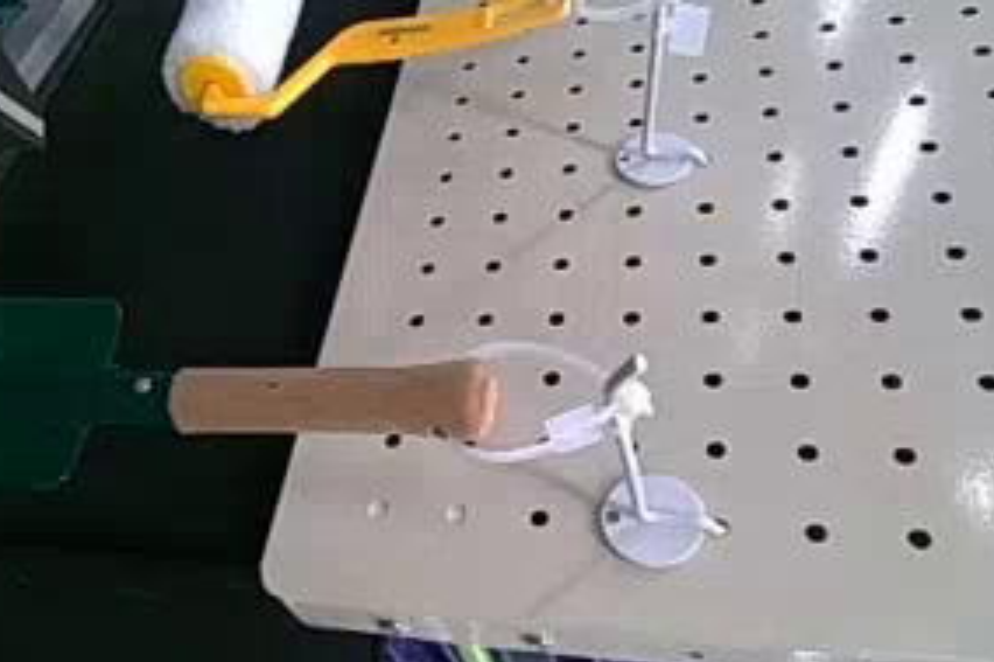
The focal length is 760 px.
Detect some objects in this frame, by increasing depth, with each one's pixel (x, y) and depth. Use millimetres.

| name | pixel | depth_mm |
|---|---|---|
| white suction cup hook | [649, 520] | 245 |
| white suction cup hook | [649, 159] | 333 |

